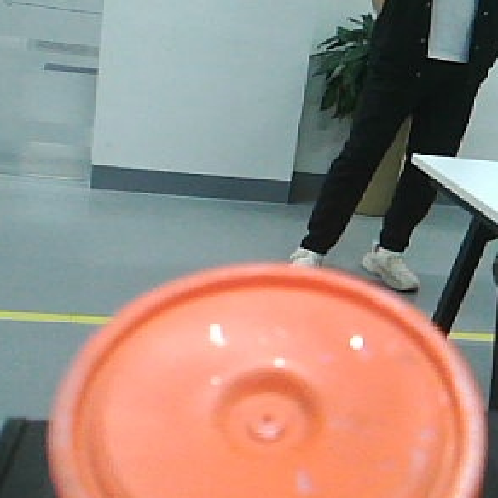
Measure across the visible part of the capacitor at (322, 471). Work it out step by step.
True size ≈ 4.3 cm
Edge pixels: (50, 471), (483, 471)
Size in pixels = 483 − 50 = 433 px
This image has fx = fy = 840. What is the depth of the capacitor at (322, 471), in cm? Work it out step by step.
Depth = focal length × true size / size in pixels = 840 × 4.3 / 433 = 8.3 cm
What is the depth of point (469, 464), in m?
0.083
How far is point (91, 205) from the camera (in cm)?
379.2
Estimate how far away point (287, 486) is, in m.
0.081
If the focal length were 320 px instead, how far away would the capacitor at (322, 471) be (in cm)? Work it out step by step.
Depth = focal length × true size / size in pixels = 320 × 4.3 / 433 = 3.2 cm
